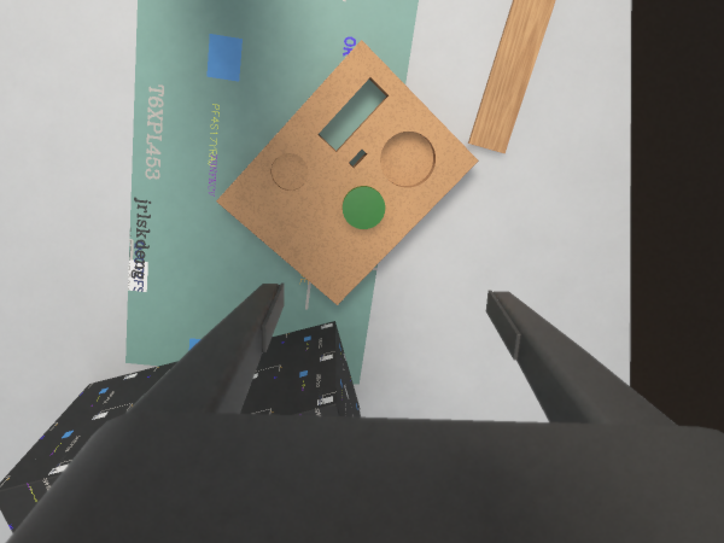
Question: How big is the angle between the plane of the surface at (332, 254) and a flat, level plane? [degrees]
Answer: approximately 0 degrees

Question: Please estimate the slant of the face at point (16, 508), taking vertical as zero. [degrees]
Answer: approximately 90 degrees

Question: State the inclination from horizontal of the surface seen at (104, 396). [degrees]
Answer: approximately 90 degrees

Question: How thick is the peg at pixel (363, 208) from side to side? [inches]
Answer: approximately 1.5 in

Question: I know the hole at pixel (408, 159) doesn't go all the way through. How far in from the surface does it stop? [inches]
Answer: approximately 0.4 in

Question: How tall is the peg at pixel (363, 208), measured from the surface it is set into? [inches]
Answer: approximately 0.3 in

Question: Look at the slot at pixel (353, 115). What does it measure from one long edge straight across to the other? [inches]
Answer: approximately 0.8 in

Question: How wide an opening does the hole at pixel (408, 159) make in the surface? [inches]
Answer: approximately 1.9 in

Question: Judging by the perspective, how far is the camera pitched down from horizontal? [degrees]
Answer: approximately 72 degrees

